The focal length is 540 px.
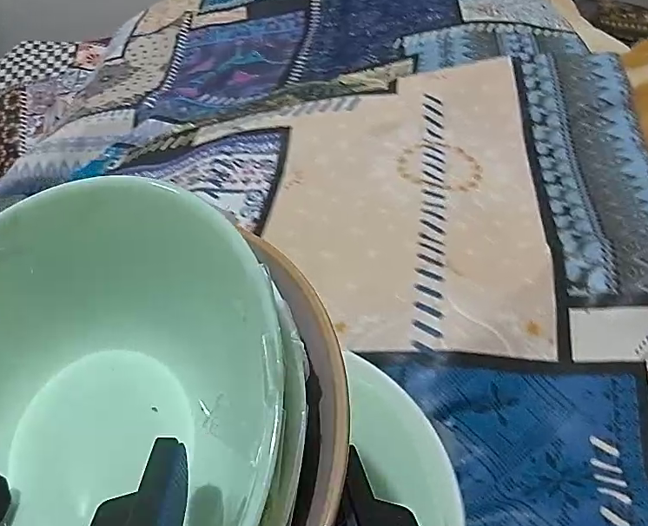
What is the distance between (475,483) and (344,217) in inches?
6.51

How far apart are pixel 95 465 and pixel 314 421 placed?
8.1 centimetres

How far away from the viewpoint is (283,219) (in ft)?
1.061

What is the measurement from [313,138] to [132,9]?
4.617 ft

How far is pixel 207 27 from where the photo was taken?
73.4 centimetres

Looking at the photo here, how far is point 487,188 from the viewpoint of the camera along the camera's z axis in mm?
311

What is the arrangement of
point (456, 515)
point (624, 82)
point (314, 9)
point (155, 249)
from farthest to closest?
point (314, 9), point (624, 82), point (456, 515), point (155, 249)

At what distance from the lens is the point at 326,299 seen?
0.266m

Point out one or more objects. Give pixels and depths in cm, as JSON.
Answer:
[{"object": "patchwork quilt", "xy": [480, 188], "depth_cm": 31.0}]

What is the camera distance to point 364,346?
242 mm

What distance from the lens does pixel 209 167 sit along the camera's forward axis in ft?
1.223

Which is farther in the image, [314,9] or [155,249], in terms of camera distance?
[314,9]

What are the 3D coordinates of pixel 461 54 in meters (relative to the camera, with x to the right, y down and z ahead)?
(0.136, -0.202, 0.482)

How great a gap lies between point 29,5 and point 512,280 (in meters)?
1.728

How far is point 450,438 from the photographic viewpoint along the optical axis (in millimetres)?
211

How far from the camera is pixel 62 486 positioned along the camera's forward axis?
13.6 cm

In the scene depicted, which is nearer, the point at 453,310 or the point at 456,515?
the point at 456,515

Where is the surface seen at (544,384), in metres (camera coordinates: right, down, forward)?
(0.098, 0.050, 0.219)
